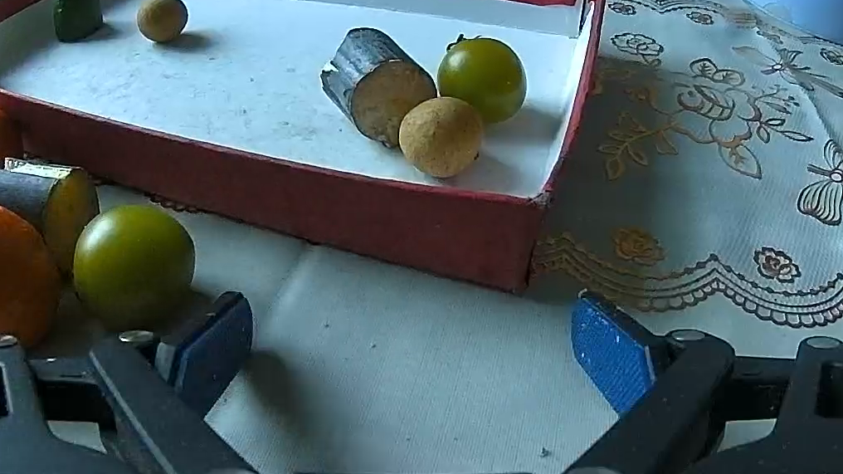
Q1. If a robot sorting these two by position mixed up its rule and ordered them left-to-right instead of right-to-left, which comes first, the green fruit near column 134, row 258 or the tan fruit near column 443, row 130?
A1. The green fruit

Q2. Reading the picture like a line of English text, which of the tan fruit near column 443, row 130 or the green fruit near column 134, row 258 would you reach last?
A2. The tan fruit

